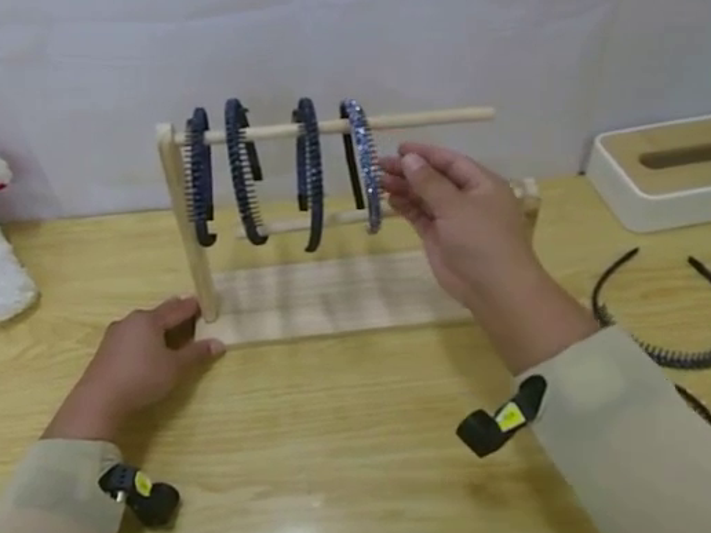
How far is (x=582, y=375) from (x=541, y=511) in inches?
7.03

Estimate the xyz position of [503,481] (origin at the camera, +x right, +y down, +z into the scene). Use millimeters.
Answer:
(118, 190, 569)

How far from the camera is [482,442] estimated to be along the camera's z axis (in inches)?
18.72

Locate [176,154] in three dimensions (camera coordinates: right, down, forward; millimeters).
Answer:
(-137, -94, 500)

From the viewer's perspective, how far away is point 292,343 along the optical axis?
2.136ft

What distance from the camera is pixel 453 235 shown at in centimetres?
48.4

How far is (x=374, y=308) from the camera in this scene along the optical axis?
2.221 feet

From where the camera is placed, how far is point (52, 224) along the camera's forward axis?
0.784 m

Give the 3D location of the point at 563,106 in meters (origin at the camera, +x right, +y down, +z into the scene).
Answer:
(0.230, -0.195, 0.740)

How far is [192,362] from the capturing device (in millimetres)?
611

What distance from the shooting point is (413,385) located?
0.631 m

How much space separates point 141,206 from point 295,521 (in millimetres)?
415

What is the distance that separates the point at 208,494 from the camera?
1.824ft

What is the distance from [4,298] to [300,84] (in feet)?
1.238

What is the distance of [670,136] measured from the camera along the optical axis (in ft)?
2.467
